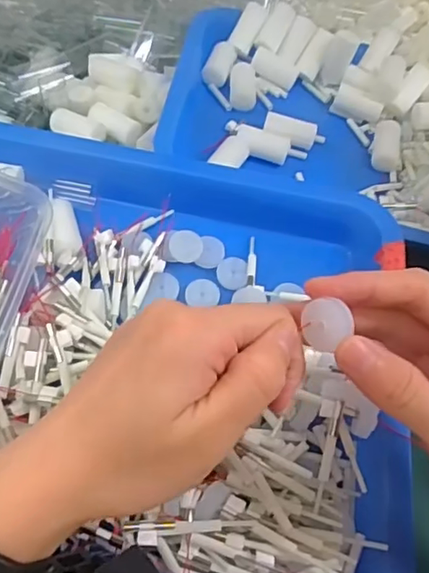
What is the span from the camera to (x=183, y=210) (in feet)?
1.30

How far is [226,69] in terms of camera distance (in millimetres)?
468

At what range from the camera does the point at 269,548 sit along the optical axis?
250mm

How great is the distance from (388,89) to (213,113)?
0.15 metres

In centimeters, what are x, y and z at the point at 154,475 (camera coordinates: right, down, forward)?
(-2.0, 6.3, 18.3)

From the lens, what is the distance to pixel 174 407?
18.1cm

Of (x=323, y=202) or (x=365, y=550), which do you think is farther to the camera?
(x=323, y=202)

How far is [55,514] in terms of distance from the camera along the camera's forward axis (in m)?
0.18

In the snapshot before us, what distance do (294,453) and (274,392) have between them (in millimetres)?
111

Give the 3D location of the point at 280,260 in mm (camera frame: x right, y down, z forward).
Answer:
(47, -18, 397)

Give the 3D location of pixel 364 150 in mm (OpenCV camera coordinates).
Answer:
(122, -110, 456)

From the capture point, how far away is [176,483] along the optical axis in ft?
0.62

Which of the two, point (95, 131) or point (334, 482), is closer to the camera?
point (334, 482)

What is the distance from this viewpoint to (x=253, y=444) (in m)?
0.28

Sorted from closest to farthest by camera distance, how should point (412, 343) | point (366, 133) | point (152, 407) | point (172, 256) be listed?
point (152, 407) < point (412, 343) < point (172, 256) < point (366, 133)

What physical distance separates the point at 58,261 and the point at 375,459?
204 mm

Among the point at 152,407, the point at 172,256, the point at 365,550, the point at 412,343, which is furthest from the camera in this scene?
the point at 172,256

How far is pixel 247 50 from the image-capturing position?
48.2 cm

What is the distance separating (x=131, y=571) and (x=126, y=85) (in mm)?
364

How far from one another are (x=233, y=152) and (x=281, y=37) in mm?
144

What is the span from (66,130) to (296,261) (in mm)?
198

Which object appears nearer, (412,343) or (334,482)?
(412,343)

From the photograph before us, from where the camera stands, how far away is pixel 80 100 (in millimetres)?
442
